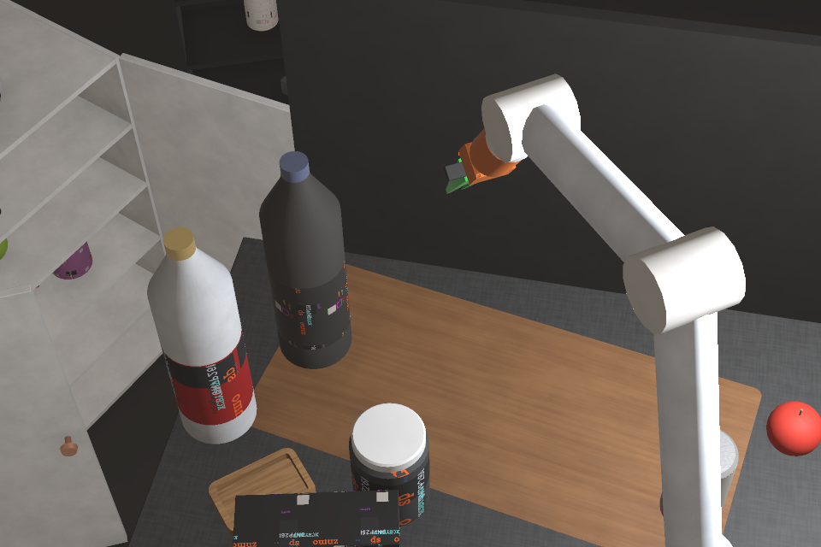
In this picture, how far from the camera is the bottle located at [306, 266]?
about 4.7 feet
What is the depth value of the spot at pixel [350, 531]?
about 4.4 feet
How much is the distance from the bottle located at [306, 266] to the jar located at [392, 456]?
about 0.8 feet
